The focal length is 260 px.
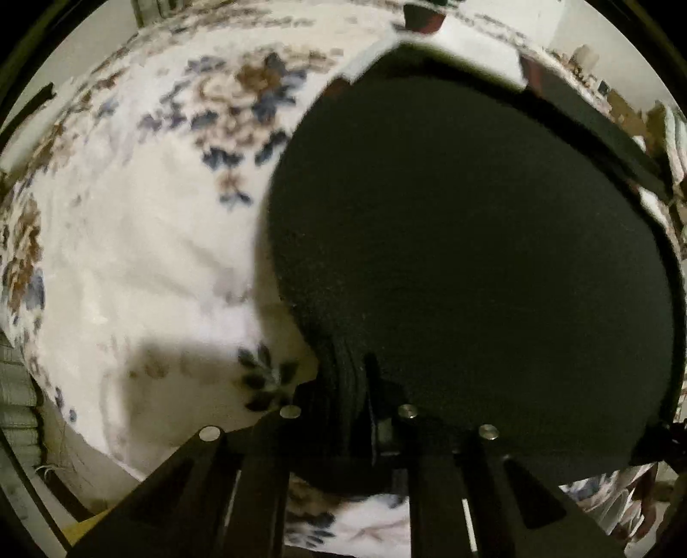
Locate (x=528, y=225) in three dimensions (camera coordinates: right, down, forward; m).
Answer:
(0.108, -0.039, 0.125)

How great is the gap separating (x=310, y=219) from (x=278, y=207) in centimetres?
1.9

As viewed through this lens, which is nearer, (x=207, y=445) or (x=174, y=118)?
(x=207, y=445)

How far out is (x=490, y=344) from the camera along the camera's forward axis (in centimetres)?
11.4

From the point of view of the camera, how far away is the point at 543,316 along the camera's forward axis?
0.115 metres

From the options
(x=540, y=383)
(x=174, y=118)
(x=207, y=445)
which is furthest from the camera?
(x=174, y=118)

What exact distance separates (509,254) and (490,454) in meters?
0.106

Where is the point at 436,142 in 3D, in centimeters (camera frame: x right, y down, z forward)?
(5.5, -9.0, 13.4)

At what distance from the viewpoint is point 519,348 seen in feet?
0.368

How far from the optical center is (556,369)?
0.353 feet

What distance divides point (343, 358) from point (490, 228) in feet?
0.338

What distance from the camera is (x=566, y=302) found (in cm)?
11.5

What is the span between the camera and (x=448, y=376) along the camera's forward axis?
11.2 cm

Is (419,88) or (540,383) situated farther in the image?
(419,88)

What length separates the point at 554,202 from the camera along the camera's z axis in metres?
0.126

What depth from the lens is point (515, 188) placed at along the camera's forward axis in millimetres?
129

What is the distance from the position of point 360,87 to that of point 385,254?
12.7 cm

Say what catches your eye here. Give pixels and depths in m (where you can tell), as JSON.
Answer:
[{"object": "floral blanket", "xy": [150, 236]}, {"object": "black garment", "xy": [472, 258], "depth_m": 0.122}]
